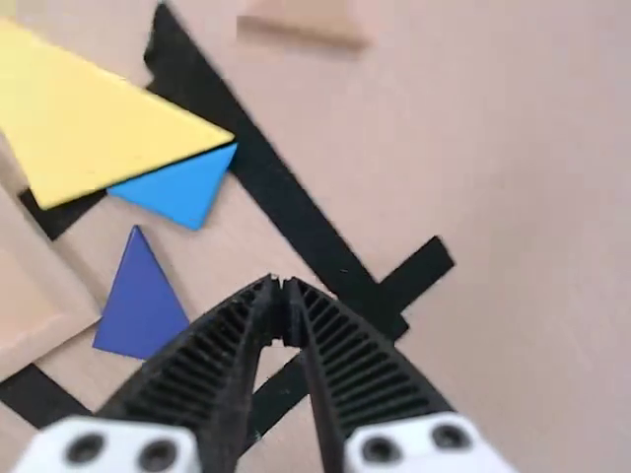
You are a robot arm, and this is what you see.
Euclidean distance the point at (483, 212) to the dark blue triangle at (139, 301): 14.7 cm
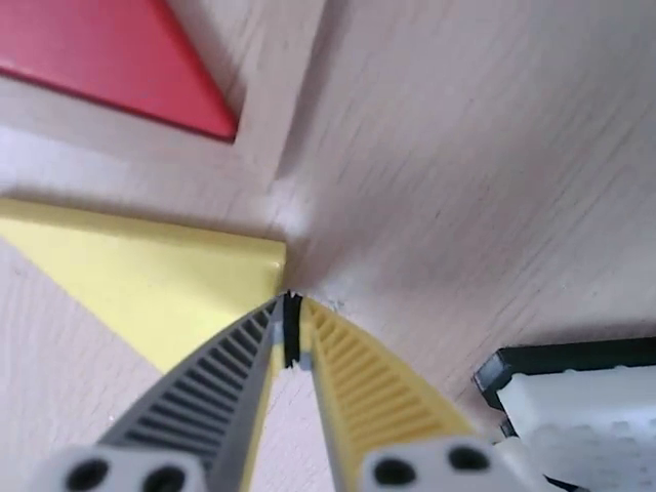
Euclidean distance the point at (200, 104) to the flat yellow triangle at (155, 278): 4.8 cm
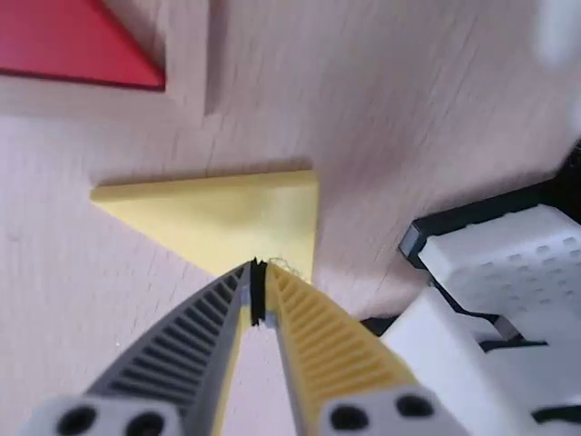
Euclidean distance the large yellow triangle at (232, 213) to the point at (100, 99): 5.3 cm
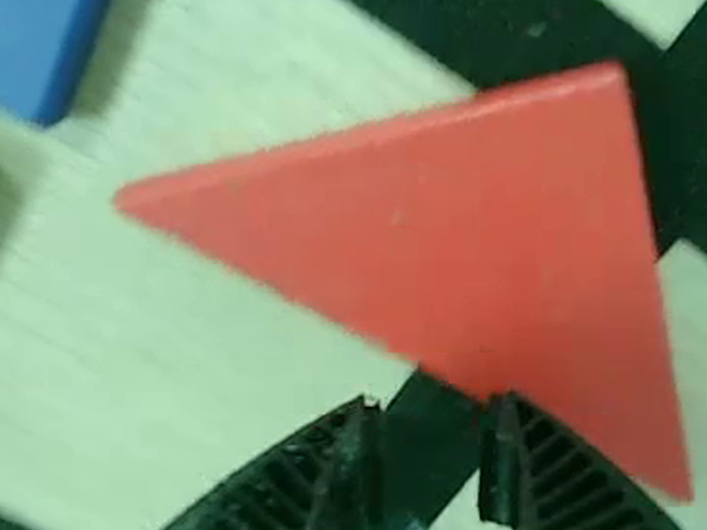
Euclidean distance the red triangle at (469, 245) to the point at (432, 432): 3.5 cm
